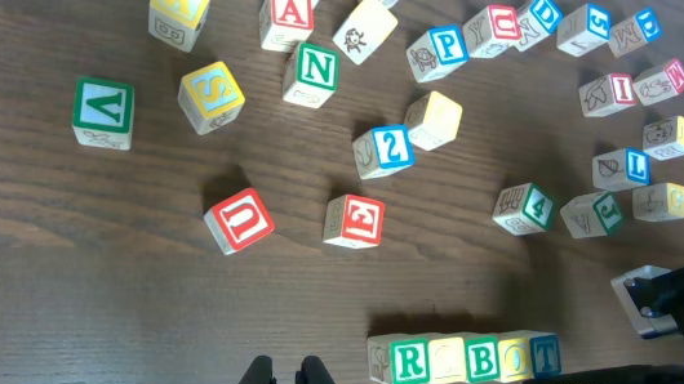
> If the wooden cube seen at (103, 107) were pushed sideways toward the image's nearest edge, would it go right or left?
left
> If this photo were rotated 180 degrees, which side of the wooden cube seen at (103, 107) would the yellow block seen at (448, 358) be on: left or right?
left
